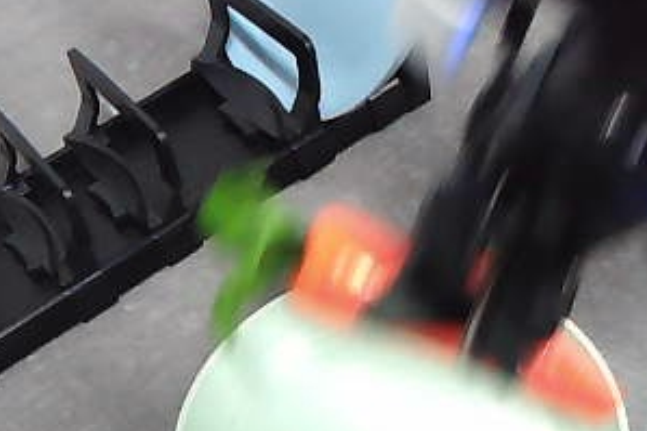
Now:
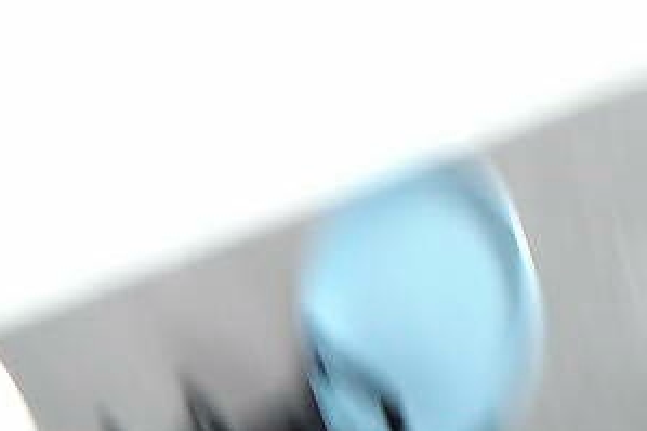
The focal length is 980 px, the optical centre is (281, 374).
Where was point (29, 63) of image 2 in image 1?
out of view
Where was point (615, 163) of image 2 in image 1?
out of view
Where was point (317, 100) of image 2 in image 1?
out of view
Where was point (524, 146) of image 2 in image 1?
out of view
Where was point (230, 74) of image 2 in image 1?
out of view
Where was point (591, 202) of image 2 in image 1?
out of view
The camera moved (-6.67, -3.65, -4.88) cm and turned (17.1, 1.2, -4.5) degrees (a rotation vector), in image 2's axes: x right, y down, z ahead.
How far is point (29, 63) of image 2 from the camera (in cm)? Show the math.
Match in image 1: out of view, so can't triangulate
Depth ≈ 77.3 cm
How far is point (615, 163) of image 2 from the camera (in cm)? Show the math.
Match in image 1: out of view, so can't triangulate
Depth ≈ 105.2 cm
